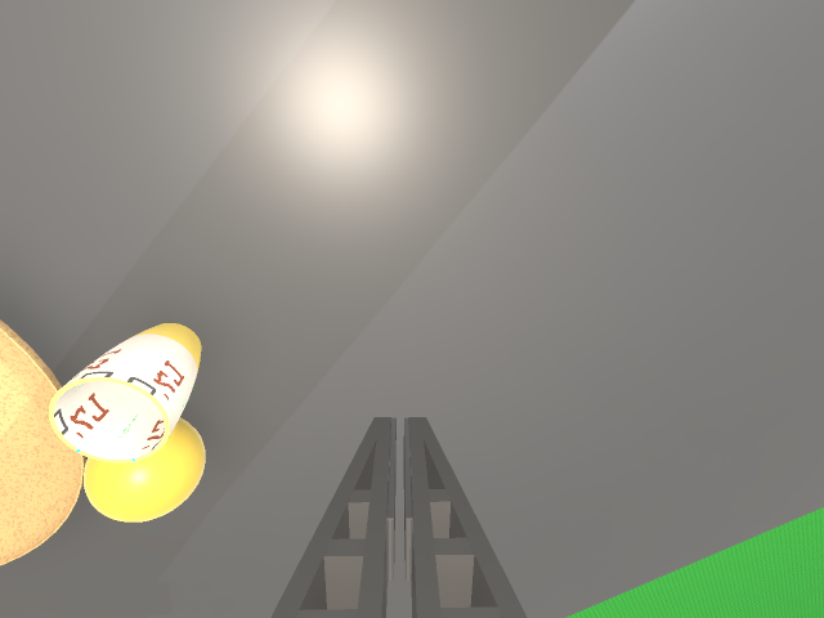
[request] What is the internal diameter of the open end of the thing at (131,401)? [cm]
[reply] 4.2 cm.
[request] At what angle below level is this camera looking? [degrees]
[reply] 64°.
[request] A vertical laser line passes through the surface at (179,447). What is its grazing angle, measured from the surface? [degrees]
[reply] 12°.
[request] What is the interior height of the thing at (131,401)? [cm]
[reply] 6.2 cm.
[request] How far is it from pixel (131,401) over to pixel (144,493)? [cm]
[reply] 4.7 cm.
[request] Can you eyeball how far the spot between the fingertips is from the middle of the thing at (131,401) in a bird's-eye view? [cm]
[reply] 12.2 cm.
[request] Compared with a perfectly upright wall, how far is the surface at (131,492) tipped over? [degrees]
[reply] 69°.
